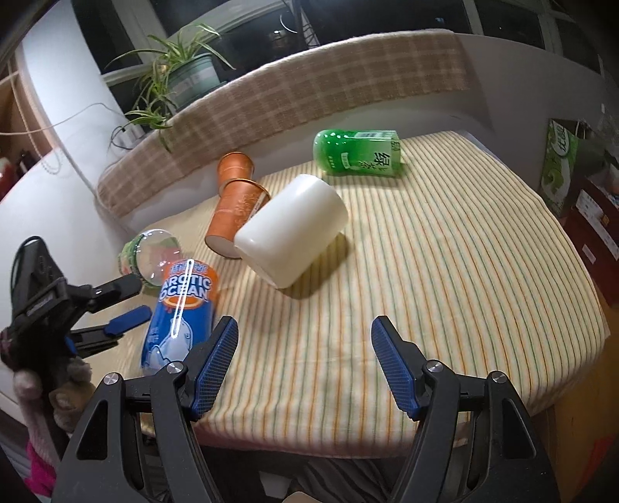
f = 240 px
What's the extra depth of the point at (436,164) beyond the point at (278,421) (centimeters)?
13.1cm
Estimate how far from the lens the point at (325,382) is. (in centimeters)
16.1cm
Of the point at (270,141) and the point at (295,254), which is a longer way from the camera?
the point at (270,141)
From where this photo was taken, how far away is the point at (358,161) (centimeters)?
29.2cm
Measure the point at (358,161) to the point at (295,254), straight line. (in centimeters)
17.3cm
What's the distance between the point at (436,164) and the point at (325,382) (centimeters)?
30.4cm
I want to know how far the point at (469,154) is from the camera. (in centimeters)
26.7cm
